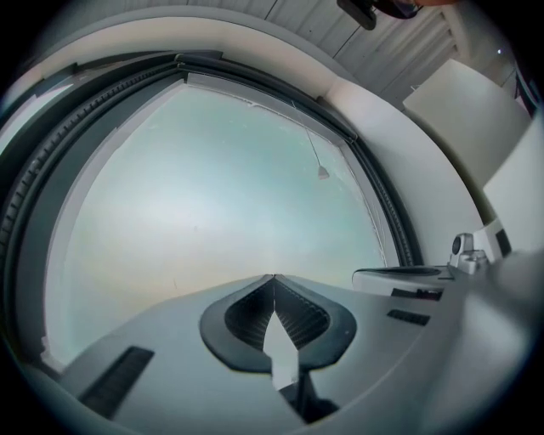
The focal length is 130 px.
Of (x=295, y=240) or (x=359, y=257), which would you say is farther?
(x=359, y=257)

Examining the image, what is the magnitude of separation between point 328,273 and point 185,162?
1.044ft

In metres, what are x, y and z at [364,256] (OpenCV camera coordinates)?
(0.245, 0.108, 0.294)

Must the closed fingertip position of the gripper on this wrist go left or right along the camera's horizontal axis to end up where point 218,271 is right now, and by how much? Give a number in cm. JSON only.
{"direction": "left", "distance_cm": 7.3}

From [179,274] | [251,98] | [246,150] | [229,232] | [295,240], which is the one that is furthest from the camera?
[251,98]

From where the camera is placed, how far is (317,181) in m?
0.332

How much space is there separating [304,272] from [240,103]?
545 mm

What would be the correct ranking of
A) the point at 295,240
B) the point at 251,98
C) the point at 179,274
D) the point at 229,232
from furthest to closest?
1. the point at 251,98
2. the point at 295,240
3. the point at 229,232
4. the point at 179,274

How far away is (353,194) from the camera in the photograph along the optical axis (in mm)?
415

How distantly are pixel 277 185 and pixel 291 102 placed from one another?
0.374 meters

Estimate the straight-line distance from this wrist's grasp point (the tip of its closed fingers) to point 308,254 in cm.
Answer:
11.7

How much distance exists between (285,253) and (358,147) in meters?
0.629

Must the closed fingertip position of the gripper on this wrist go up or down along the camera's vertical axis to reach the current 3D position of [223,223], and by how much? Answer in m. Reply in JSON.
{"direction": "up", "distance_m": 0.043}

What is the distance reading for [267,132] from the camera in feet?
1.091

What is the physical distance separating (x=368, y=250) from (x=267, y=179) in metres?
0.345

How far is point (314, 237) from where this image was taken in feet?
0.780

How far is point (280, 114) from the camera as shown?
17.49 inches

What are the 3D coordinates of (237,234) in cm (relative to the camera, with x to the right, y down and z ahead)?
(-4.9, 2.6, 17.3)

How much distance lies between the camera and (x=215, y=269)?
5.55 inches

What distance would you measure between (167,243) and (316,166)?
1.316 feet

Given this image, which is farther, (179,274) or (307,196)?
(307,196)

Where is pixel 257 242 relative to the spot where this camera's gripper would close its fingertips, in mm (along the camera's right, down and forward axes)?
(-31, -15, 72)

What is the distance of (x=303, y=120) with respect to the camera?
0.470 meters

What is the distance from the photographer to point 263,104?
403mm

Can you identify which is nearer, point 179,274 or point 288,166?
point 179,274

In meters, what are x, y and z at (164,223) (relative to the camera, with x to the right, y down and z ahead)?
(-0.136, 0.010, 0.133)

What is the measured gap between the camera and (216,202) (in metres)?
0.179
